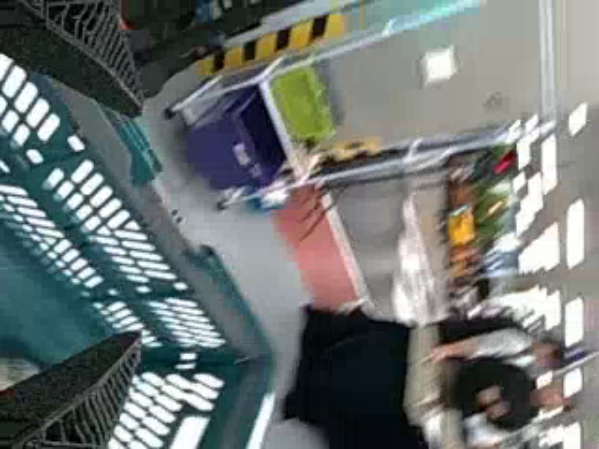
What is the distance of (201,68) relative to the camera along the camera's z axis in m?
2.209

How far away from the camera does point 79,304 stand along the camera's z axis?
1.664 ft

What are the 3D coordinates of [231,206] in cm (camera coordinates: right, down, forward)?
(-38.0, -9.9, 227.7)

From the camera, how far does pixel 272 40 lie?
6.491ft

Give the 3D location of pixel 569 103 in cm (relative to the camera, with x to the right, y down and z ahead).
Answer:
(120.6, -53.8, 176.5)

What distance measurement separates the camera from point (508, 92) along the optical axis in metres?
1.803

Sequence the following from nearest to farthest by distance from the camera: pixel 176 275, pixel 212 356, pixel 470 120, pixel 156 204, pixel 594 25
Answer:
pixel 156 204 → pixel 176 275 → pixel 212 356 → pixel 594 25 → pixel 470 120

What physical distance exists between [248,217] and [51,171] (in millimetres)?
2051

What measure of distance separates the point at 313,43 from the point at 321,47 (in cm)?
3.9

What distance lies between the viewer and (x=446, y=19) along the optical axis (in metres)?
1.719

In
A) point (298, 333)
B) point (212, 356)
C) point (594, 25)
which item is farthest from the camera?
point (298, 333)

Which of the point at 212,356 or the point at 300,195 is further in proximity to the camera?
the point at 300,195

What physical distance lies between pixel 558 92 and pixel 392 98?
72.8 cm

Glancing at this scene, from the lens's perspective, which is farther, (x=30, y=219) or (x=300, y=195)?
(x=300, y=195)

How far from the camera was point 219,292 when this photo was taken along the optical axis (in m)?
0.410

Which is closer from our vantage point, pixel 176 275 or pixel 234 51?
pixel 176 275

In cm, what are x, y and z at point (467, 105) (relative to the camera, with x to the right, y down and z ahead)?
(79.3, -56.2, 189.3)

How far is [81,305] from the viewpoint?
1.670 ft

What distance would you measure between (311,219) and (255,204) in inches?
33.11

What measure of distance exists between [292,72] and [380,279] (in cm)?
401.3

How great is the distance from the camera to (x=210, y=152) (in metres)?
1.826

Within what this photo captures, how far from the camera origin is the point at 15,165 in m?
0.371

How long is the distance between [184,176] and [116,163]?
5.596ft
